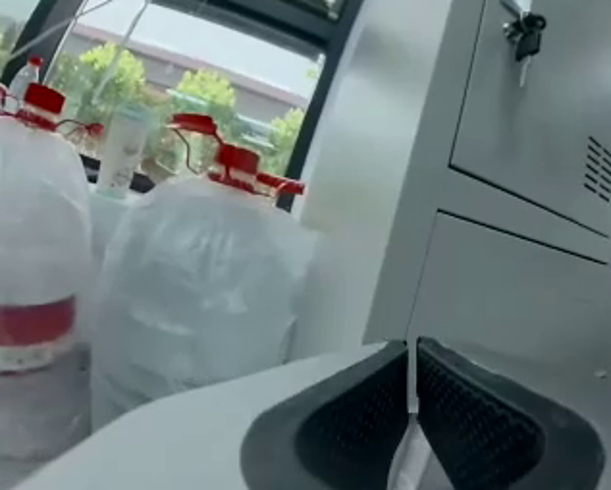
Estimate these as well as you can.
| distance from camera to point (232, 39) (mm) | 797 |
| closer: point (469, 14) or point (259, 298) | point (469, 14) |
| farther from camera (point (274, 431) vs point (540, 114)) | point (540, 114) |
| range point (232, 39) to point (469, 14) (mm) | 862 |
| point (313, 299) z distance from camera (mm) | 293 |
| point (548, 265) distance from viewpoint (mm) | 197 |
| true distance point (548, 265) to point (540, 114) (mm) | 136 |
